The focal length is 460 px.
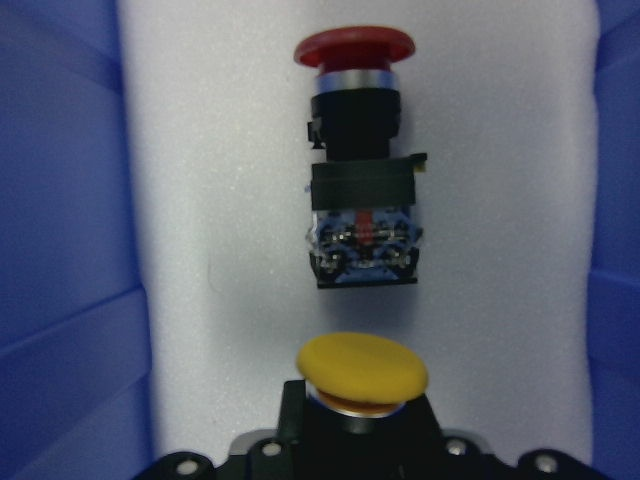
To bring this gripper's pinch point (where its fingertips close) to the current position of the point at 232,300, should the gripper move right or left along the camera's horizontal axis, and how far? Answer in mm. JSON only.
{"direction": "left", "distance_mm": 47}

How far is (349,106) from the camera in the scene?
0.140m

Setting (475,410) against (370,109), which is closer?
(370,109)

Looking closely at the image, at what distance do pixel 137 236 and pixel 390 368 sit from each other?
0.351ft

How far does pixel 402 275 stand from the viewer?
0.483 ft

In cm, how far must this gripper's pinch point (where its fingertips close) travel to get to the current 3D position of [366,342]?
3.2

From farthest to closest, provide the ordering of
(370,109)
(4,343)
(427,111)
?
(427,111) → (370,109) → (4,343)

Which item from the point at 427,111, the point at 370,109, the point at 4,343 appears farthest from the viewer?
the point at 427,111

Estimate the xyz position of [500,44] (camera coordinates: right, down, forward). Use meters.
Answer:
(0.064, -0.071, 0.166)

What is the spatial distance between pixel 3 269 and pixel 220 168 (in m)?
0.080

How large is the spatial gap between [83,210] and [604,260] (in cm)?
17.7

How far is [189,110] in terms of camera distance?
0.173 meters

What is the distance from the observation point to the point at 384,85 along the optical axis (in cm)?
14.0

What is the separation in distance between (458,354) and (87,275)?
0.134 metres

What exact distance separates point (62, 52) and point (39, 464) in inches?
4.58

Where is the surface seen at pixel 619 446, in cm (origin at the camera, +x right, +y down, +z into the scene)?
(10.4, 7.2, 16.2)

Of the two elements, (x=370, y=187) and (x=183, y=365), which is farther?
(x=183, y=365)

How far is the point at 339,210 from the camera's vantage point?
144mm

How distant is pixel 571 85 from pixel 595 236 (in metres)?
0.055

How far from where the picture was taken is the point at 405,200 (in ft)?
0.470

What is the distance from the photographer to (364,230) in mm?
144

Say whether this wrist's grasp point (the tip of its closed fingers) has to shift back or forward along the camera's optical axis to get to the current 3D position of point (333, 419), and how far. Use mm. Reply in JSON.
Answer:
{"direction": "back", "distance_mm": 38}

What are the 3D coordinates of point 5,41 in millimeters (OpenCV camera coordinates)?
(-79, -50, 115)

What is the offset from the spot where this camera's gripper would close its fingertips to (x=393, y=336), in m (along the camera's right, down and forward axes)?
(0.015, -0.021, 0.019)

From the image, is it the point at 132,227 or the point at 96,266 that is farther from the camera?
the point at 132,227

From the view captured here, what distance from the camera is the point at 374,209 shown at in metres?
0.143

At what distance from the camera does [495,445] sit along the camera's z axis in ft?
0.593
